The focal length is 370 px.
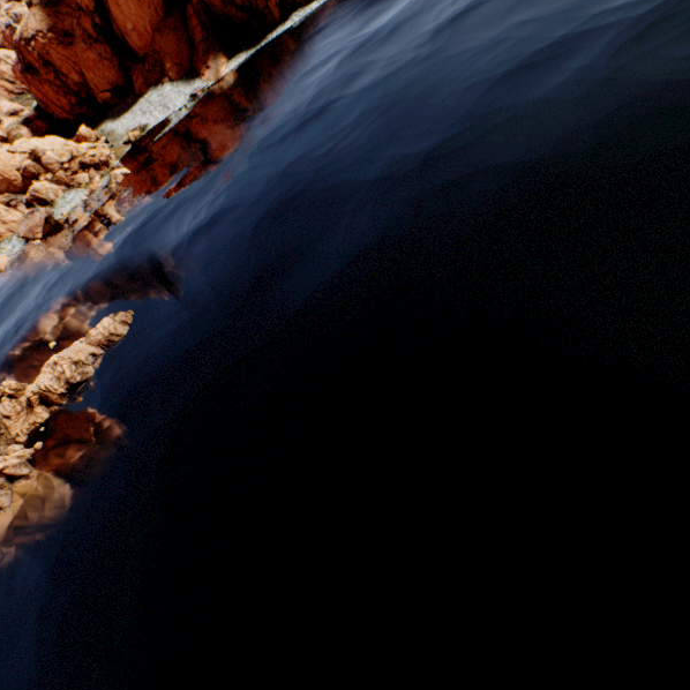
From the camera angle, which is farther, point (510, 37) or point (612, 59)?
point (510, 37)

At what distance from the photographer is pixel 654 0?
14.3 m

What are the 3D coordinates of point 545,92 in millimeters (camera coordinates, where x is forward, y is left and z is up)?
(14022, -7535, 9512)

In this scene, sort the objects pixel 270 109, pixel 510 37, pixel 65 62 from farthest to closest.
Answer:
pixel 65 62, pixel 270 109, pixel 510 37

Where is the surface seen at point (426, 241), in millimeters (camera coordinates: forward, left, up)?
(12206, -2676, 3416)

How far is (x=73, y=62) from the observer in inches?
2256

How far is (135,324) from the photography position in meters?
18.1

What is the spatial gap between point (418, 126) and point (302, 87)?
16142 millimetres

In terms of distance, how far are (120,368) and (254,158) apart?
51.4 ft

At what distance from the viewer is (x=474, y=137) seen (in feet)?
47.2

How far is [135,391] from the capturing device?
48.3 ft

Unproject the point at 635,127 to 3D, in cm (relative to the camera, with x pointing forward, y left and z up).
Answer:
(1105, -859, 645)

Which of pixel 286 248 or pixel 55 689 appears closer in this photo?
pixel 55 689

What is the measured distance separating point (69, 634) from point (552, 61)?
2521cm

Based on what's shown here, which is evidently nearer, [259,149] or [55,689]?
[55,689]

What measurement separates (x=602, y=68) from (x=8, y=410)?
28.6 meters

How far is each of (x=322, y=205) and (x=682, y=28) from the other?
13.8 m

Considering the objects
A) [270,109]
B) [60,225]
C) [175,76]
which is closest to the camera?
[270,109]

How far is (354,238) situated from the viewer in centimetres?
1411

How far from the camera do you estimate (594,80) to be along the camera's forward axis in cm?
1313

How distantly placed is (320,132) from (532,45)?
1104cm

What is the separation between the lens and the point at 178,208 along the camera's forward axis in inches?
984

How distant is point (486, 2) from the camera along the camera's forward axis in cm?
2149
